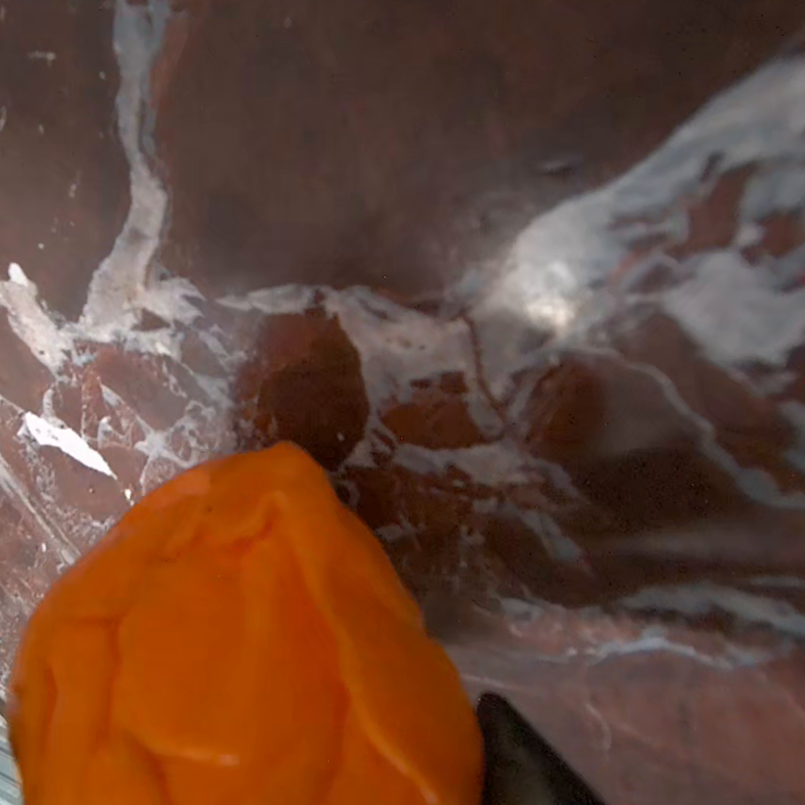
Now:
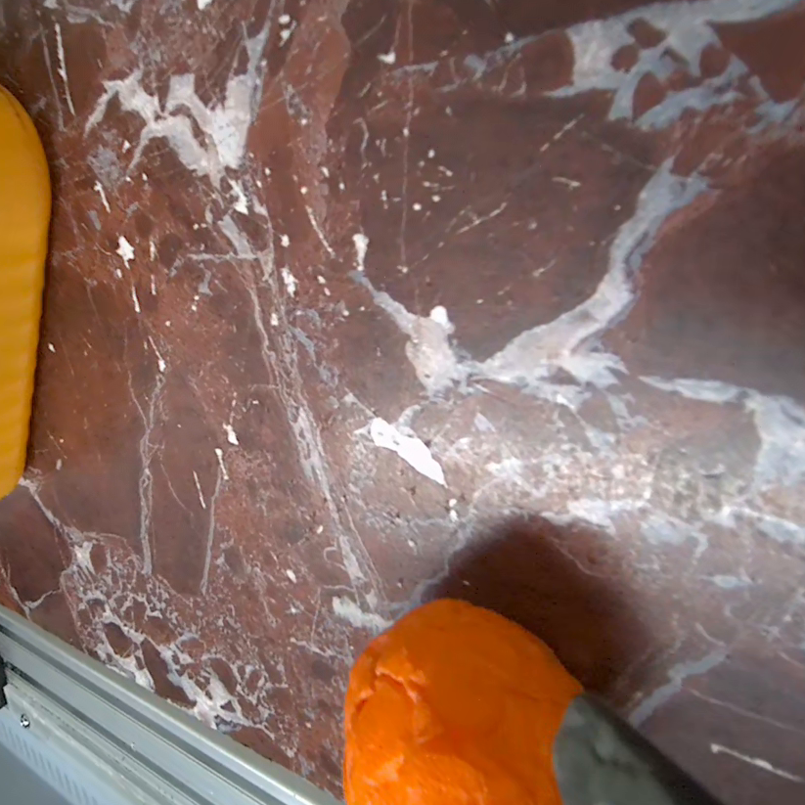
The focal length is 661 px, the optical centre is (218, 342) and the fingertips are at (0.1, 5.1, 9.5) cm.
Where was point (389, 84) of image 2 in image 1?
out of view
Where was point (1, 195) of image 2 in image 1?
out of view
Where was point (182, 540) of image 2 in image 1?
out of view
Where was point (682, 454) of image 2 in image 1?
[292, 387]
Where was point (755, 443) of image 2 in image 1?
[353, 356]
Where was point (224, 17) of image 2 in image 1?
out of view
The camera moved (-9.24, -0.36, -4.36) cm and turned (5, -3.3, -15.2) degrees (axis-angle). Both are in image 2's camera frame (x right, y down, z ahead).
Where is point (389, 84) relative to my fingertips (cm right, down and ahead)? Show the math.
Match in image 1: out of view, so can't triangulate
Depth by eye ≈ 17.6 cm
Right of the camera ≈ 4.6 cm
Down from the camera ≈ -6.4 cm
Offset = (right, down, depth) - fingertips = (4.6, -6.4, 17.6) - (0.1, 5.1, 9.5) = (4.5, -11.5, 8.1) cm
Between the fingers? no
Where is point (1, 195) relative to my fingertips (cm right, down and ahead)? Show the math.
Match in image 1: out of view, so can't triangulate
Depth by eye ≈ 26.2 cm
Right of the camera ≈ -8.6 cm
Down from the camera ≈ -5.5 cm
Offset = (right, down, depth) - fingertips = (-8.6, -5.5, 26.2) - (0.1, 5.1, 9.5) = (-8.7, -10.6, 16.7) cm
Between the fingers? no
